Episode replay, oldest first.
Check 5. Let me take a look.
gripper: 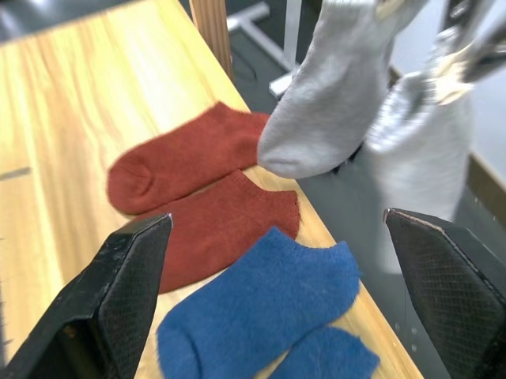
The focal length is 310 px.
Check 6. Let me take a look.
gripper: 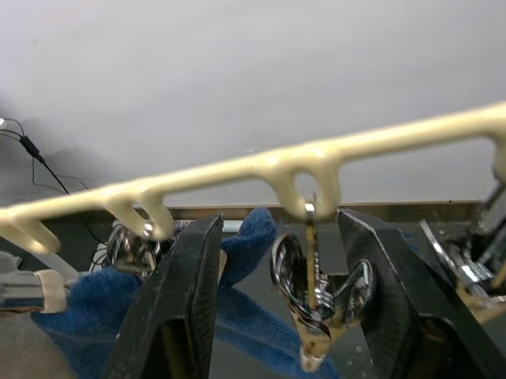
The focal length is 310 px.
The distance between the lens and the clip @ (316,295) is 3 inches.
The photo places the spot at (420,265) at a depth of 3 inches.
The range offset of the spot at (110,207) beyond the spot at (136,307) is 1 inch.
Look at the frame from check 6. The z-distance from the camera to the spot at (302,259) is 4 inches.
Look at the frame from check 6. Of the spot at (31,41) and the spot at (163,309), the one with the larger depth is the spot at (31,41).
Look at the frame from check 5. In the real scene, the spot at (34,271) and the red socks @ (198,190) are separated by 7 inches, point to point.
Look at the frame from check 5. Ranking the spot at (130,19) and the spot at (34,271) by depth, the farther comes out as the spot at (130,19).
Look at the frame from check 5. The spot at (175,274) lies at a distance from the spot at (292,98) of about 7 inches.
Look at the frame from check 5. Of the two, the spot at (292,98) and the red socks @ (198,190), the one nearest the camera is the spot at (292,98).
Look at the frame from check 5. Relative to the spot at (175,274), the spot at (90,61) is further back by 6 inches.
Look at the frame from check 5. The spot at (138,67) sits 16 inches from the camera.
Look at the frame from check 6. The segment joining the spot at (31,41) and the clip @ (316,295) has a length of 40 inches.
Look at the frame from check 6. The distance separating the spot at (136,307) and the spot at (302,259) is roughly 2 inches.
